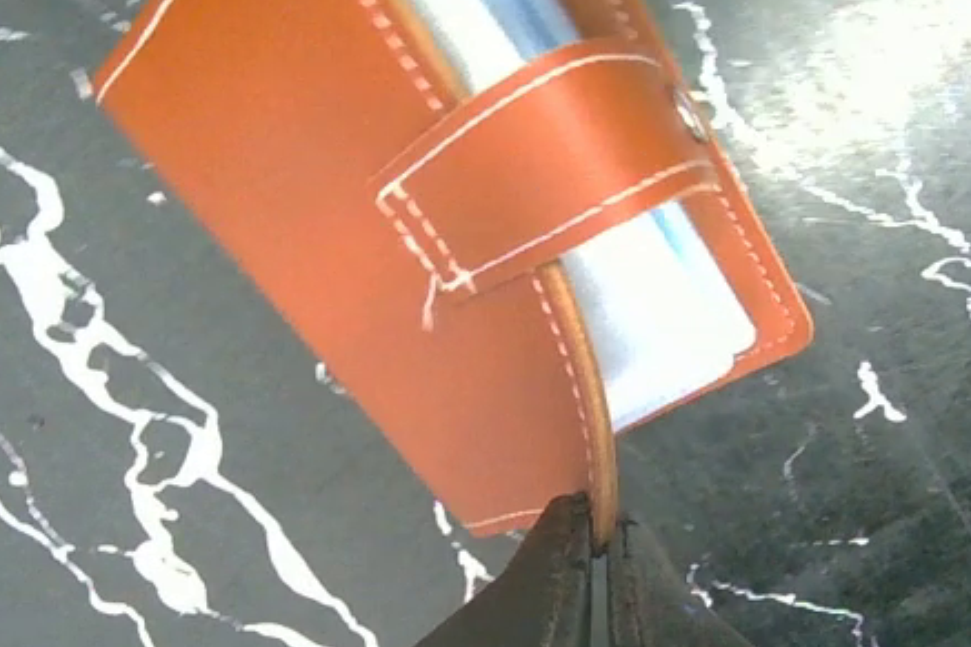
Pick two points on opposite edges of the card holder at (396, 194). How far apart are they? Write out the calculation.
Physical size ~ 7.5 cm
Opposite edges: (285, 319), (645, 9)
Apparent size = sqrt((645 - 285)**2 + (319 - 9)**2) = 475 px
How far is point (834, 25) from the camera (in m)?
0.162
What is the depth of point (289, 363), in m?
0.192
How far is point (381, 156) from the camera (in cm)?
13.2
